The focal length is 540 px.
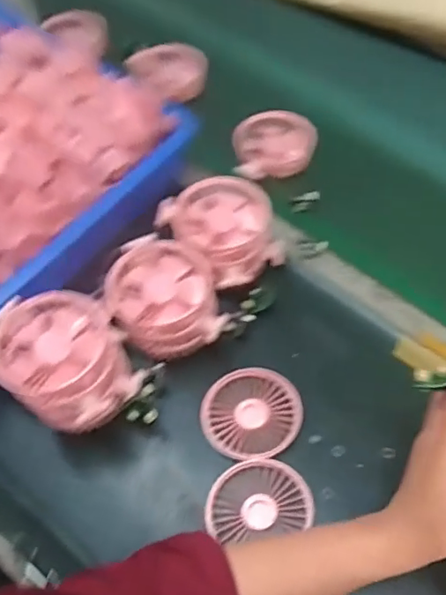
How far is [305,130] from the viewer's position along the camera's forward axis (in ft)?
2.232

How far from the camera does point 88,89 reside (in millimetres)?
606

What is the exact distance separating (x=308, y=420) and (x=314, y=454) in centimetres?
3.3

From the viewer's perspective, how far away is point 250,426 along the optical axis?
0.482 m

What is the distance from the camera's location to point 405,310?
21.52 inches

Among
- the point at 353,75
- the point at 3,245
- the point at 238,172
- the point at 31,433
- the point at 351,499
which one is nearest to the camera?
the point at 351,499

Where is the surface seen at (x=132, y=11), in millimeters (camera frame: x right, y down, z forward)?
(-126, -405, 833)

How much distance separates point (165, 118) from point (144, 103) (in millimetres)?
26

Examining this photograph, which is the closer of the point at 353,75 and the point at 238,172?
the point at 238,172

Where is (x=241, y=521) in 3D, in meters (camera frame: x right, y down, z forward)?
(0.015, 0.190, 0.437)

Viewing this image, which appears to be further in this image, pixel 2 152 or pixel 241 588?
pixel 2 152

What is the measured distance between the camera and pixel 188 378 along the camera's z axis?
51.7cm

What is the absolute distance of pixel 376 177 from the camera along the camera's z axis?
28.10 inches

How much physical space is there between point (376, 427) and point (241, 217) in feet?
0.811

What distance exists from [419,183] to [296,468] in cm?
42.9

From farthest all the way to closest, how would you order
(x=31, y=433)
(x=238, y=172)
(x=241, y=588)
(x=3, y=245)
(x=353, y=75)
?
(x=353, y=75) > (x=238, y=172) > (x=3, y=245) > (x=31, y=433) > (x=241, y=588)

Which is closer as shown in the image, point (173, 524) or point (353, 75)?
point (173, 524)

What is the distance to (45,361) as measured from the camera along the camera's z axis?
1.447 ft

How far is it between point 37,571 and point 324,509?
24.8 cm

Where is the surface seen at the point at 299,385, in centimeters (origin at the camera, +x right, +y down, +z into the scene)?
(7.3, 8.5, 50.6)

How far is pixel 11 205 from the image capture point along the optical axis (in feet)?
1.720

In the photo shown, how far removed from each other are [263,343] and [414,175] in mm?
334

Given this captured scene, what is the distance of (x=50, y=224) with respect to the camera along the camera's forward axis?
54.3 centimetres
